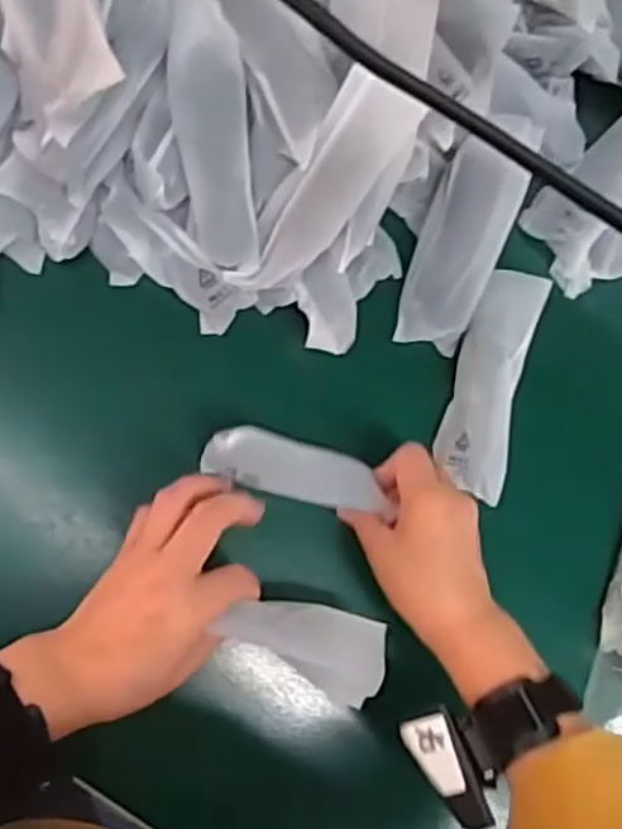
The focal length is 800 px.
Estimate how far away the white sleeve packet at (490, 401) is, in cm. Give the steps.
Edges: (514, 271), (461, 490)
True size ≈ 15.2 cm
Size in pixels = √((514 - 461)² + (490 - 271)²) = 225 px
Depth = focal length × true size / size in pixels = 800 × 15.2 / 225 = 54.0 cm
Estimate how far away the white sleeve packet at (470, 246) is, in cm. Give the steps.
Edges: (487, 145), (403, 342)
True size ≈ 14.4 cm
Size in pixels = √((487 - 403)² + (342 - 145)²) = 214 px
Depth = focal length × true size / size in pixels = 800 × 14.4 / 214 = 53.8 cm
